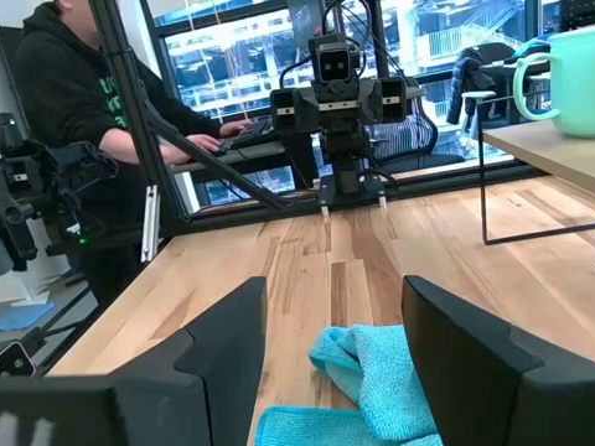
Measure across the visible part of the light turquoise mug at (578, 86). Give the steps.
True size ~ 9.0 cm
Endpoints: (577, 30), (580, 137)
Size in pixels = sqrt((580 - 577)**2 + (137 - 30)**2) = 107 px
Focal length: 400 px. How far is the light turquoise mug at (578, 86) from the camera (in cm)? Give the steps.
Distance from the camera = focal length * true size / size in pixels = 400 * 9.0 / 107 = 33.6 cm
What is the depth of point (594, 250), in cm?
45.8
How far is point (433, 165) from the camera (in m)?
2.684
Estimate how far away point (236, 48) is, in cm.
339.5
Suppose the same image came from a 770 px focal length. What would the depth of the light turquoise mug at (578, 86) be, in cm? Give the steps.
Distance from the camera = focal length * true size / size in pixels = 770 * 9.0 / 107 = 64.8 cm
